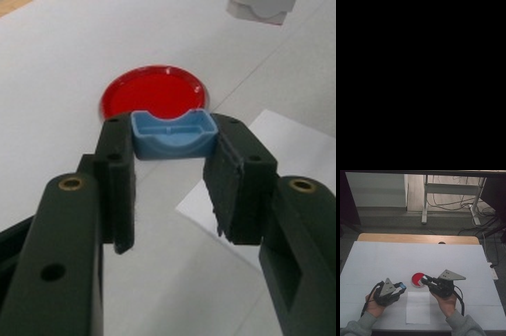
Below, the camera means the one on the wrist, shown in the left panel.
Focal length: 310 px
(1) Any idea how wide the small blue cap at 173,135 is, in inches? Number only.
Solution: 0.5
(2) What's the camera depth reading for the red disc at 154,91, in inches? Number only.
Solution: 9.0
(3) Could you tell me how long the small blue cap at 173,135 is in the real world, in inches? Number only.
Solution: 0.9
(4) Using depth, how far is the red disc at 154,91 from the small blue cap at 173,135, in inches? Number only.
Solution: 5.9
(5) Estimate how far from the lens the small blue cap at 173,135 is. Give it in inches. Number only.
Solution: 3.4
